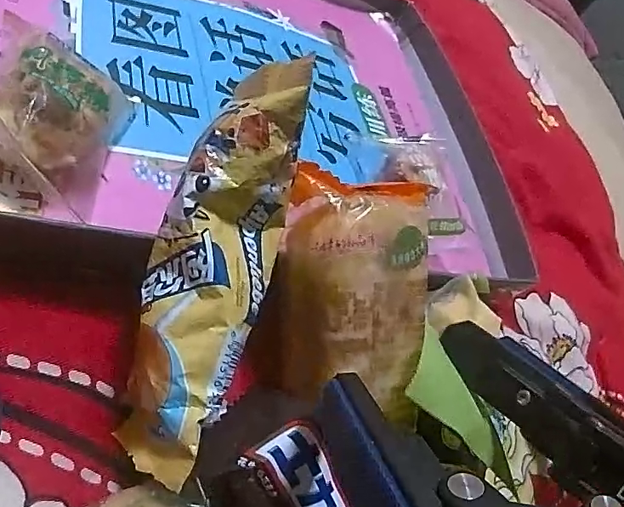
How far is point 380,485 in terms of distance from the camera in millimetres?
88

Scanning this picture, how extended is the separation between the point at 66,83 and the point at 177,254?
6.7 centimetres

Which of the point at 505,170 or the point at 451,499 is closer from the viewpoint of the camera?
the point at 451,499

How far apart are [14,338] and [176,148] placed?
102mm

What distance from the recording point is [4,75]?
0.133 metres

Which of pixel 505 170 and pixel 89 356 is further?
pixel 505 170

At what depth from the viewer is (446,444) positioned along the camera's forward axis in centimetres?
17.6

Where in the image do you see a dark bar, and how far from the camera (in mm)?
(305, 500), 129 mm

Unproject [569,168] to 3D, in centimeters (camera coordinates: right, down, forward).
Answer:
(26.0, -7.8, 47.2)

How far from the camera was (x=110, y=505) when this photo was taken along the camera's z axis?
0.106 metres

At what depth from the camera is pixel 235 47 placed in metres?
0.253

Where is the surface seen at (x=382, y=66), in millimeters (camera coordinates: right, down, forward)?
(53, -123, 339)

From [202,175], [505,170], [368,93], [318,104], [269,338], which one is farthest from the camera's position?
[505,170]

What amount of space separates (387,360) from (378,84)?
21.6 centimetres

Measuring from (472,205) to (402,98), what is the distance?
8.3 cm

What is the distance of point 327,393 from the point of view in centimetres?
11.9

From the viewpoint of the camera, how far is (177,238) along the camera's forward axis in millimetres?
129

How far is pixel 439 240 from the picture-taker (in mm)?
242
